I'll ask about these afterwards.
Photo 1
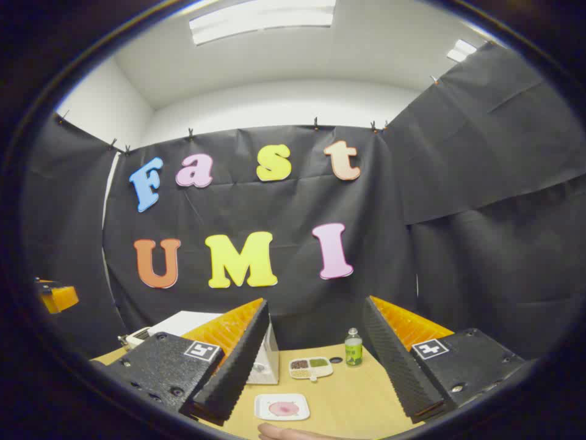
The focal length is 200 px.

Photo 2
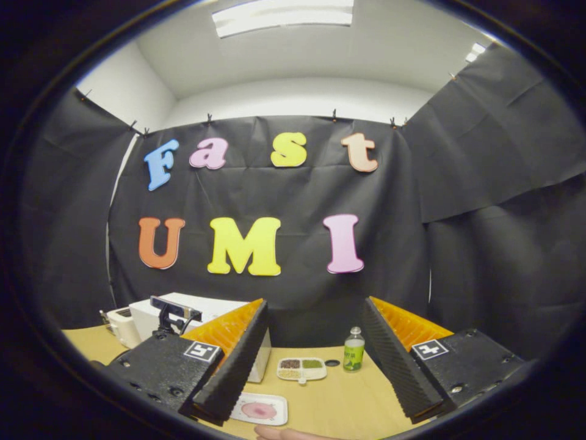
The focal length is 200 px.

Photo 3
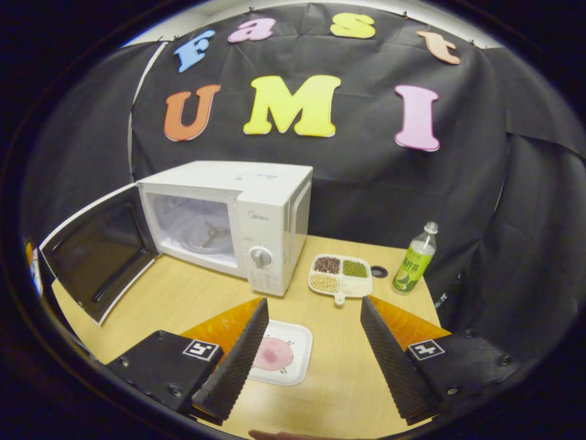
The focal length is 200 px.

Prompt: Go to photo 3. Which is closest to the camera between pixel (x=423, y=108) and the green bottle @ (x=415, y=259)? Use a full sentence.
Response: Between pixel (x=423, y=108) and the green bottle @ (x=415, y=259), the one closer to the camera is the green bottle @ (x=415, y=259).

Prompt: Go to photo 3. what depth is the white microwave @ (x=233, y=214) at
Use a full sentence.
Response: From the lens, the white microwave @ (x=233, y=214) is about 33.6 cm away.

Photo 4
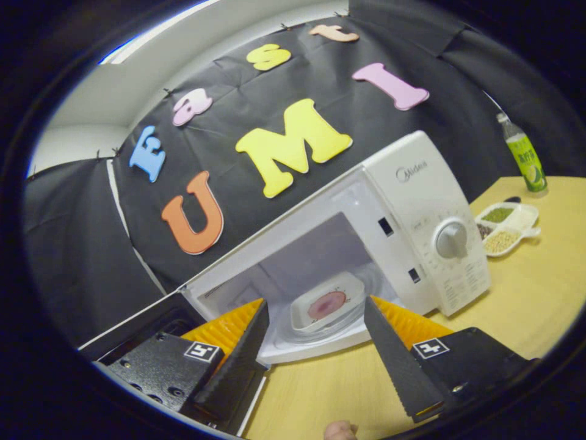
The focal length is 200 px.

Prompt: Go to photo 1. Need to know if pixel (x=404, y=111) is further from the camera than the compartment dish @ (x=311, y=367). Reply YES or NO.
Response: YES.

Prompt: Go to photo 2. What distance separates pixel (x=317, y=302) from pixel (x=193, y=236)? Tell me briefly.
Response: As the crow flies, pixel (x=317, y=302) to pixel (x=193, y=236) is 67.2 cm.

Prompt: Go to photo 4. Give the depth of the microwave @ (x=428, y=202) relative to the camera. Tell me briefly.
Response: The depth at the microwave @ (x=428, y=202) is 14.6 cm.

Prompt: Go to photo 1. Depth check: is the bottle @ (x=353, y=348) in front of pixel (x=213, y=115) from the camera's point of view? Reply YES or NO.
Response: YES.

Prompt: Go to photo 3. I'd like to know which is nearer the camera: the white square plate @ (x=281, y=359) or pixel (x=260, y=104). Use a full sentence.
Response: From the camera's viewpoint, the closer of the white square plate @ (x=281, y=359) and pixel (x=260, y=104) is the white square plate @ (x=281, y=359).

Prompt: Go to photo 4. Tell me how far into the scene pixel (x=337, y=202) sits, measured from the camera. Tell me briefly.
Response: Looking through the camera, pixel (x=337, y=202) is about 18.9 cm away.

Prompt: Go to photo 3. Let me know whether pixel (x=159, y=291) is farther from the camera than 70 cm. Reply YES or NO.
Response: NO.

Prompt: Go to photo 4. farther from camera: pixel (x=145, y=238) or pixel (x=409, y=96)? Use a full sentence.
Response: Of pixel (x=145, y=238) and pixel (x=409, y=96), the one farther from the camera is pixel (x=145, y=238).

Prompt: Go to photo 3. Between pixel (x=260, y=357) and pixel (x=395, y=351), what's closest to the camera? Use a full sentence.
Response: Of pixel (x=260, y=357) and pixel (x=395, y=351), the camera is closer to pixel (x=395, y=351).

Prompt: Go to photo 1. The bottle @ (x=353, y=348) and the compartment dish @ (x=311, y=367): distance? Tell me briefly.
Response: Straight-line distance, the bottle @ (x=353, y=348) to the compartment dish @ (x=311, y=367): 19.1 cm.

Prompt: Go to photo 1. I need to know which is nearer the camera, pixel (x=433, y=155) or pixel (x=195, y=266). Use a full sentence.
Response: Between pixel (x=433, y=155) and pixel (x=195, y=266), the one that comes first in depth is pixel (x=433, y=155).

